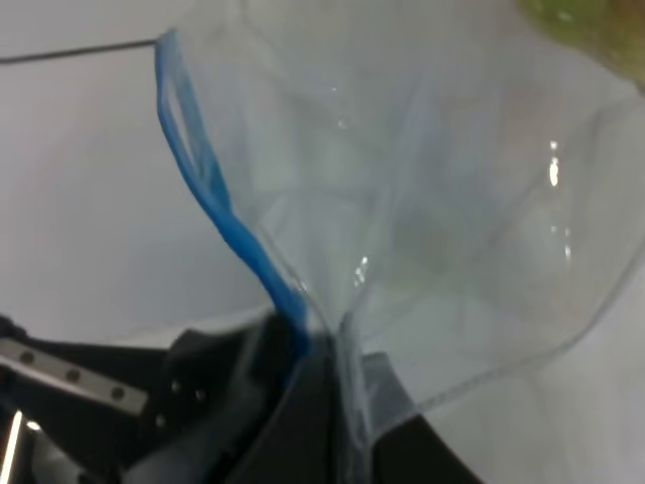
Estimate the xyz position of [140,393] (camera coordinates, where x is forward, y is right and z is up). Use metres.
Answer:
(0.104, -0.031, -0.025)

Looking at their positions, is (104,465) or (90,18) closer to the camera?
(104,465)

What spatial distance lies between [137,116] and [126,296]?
29.1 centimetres

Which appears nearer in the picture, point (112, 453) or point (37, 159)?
point (112, 453)

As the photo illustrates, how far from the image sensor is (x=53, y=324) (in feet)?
3.037

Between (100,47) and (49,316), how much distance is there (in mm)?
416

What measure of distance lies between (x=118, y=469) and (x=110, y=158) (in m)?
0.753

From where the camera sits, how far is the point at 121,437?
9.7 centimetres

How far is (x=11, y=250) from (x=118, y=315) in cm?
18.0

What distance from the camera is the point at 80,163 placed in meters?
0.791

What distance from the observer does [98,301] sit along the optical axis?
92.0 centimetres

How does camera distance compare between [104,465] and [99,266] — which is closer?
[104,465]

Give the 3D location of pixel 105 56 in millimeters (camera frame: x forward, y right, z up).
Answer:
(729, -258, 219)

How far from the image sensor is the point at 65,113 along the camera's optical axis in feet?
2.471

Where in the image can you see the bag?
[454,231]

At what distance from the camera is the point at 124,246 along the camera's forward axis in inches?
34.35

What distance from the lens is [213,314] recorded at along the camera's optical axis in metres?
0.982

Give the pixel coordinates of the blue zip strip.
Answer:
(227,227)

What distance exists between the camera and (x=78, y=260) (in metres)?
0.871
